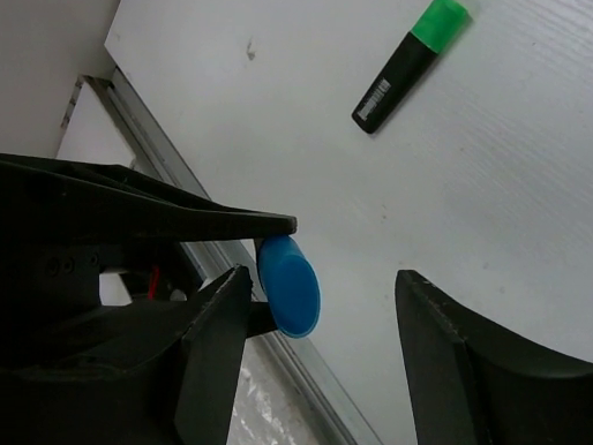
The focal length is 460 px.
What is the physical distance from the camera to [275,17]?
412 mm

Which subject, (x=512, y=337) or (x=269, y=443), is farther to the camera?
(x=269, y=443)

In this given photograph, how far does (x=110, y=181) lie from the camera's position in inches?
6.07

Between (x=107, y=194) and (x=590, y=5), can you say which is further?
(x=590, y=5)

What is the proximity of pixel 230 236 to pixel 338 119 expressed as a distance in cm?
23.6

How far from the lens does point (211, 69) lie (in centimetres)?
47.3

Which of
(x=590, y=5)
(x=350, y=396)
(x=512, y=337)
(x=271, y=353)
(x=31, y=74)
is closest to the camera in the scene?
(x=512, y=337)

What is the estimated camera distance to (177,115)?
1.687 feet

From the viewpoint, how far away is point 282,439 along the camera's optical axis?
392 millimetres

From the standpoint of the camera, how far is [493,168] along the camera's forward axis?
0.910 ft

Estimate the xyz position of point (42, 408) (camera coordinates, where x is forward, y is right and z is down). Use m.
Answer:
(0.048, -0.026, 0.019)

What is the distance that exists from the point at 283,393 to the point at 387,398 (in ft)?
0.34

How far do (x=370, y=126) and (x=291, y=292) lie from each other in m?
0.22

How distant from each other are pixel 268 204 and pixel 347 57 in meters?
0.14

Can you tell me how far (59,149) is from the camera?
0.72 m

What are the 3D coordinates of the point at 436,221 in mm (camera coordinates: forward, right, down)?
(302, 95, 0)

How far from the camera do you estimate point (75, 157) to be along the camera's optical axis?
682 millimetres
